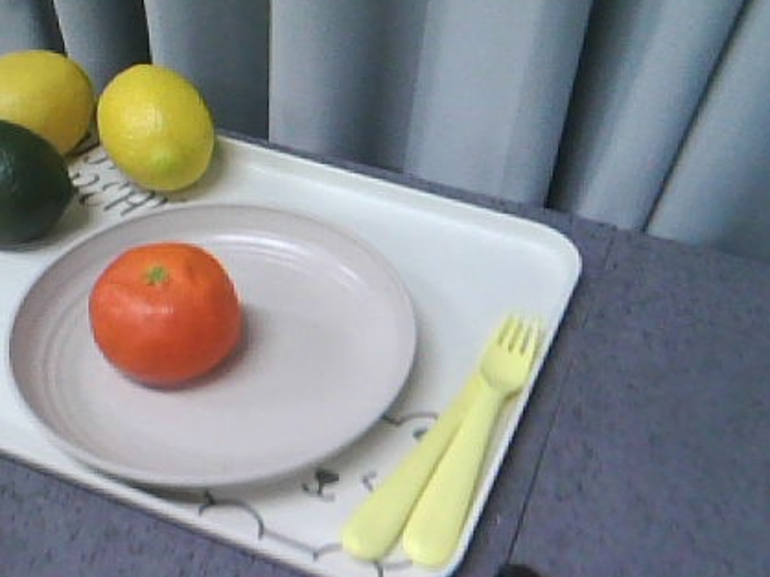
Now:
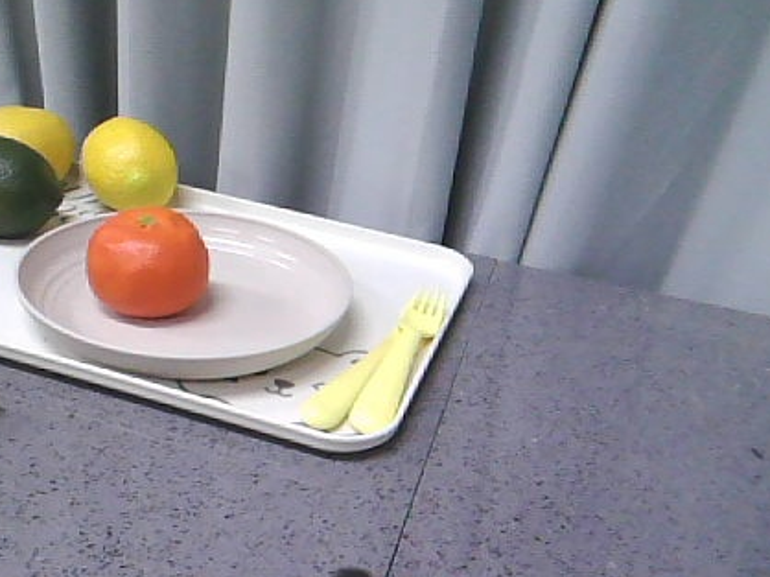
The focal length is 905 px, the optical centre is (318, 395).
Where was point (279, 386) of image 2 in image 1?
[320, 481]
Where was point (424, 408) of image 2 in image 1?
[499, 509]
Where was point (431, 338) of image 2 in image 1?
[519, 391]
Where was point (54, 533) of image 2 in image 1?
out of view
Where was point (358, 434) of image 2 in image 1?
[411, 565]
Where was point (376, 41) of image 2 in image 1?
out of view
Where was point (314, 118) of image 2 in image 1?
[385, 43]
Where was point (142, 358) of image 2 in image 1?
[150, 473]
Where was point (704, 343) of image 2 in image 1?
out of view
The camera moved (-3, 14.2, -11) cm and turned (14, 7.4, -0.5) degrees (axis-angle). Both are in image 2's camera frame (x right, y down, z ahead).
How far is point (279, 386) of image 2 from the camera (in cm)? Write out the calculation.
In image 1: (320, 481)
Lens distortion: small
Without the rotation = (320, 481) rotated by (-14, -7.4, 0.5) degrees = (197, 716)
Parallax in y = 716 - 386 = 330 px
Pixels from centre = 716 - 395 = 321 px
Depth = (focal length * move down - pixels from centre * move ahead) / parallax = (905 * 14.2 - 321 * (-11)) / 330 = (12851 - (-3531)) / 330 = 16382 / 330 = 49.6 cm
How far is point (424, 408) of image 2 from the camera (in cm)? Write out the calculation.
In image 1: (499, 509)
Lens distortion: small
Without the rotation = (499, 509) rotated by (-14, -7.4, 0.5) degrees = (385, 743)
Parallax in y = 743 - 408 = 335 px
Pixels from centre = 743 - 395 = 348 px
Depth = (focal length * move down - pixels from centre * move ahead) / parallax = (905 * 14.2 - 348 * (-11)) / 335 = (12851 - (-3828)) / 335 = 16679 / 335 = 49.8 cm
